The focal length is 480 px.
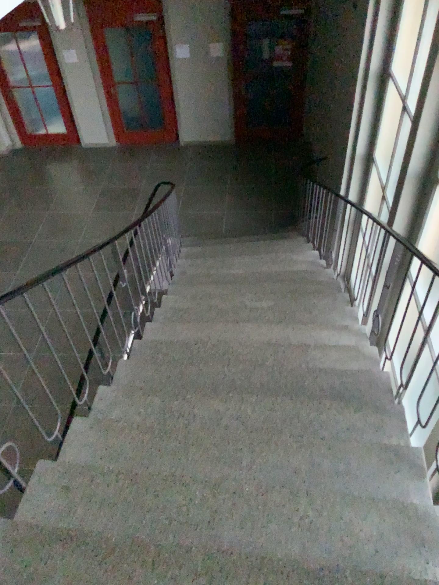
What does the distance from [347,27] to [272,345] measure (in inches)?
142

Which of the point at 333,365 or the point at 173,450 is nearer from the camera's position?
the point at 173,450

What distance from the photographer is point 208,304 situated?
4.02m

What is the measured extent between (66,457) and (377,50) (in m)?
4.17

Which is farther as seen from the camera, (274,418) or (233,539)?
(274,418)

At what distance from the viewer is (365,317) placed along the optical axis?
3625 mm

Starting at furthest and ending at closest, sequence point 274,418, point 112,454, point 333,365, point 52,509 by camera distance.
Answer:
point 333,365, point 274,418, point 112,454, point 52,509

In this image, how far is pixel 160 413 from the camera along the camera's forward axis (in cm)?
244

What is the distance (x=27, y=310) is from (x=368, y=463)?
1566mm

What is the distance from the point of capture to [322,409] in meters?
2.50

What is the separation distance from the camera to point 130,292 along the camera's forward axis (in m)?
3.29

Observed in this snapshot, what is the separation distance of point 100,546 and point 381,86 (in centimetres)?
426

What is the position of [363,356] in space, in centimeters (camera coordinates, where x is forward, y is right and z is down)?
(305, 92, 44)

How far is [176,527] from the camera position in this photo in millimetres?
1743

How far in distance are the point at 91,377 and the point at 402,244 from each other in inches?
74.8

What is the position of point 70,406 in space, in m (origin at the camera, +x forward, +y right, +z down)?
(2.33, -0.71, 0.58)

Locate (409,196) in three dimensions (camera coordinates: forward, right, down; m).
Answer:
(3.29, 1.30, -0.61)

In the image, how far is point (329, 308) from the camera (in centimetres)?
384

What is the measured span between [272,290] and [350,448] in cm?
224

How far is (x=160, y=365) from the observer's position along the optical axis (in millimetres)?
2934

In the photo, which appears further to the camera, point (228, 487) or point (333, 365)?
point (333, 365)

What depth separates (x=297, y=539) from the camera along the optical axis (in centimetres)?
169

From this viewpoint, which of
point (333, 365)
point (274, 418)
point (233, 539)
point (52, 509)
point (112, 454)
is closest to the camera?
point (233, 539)
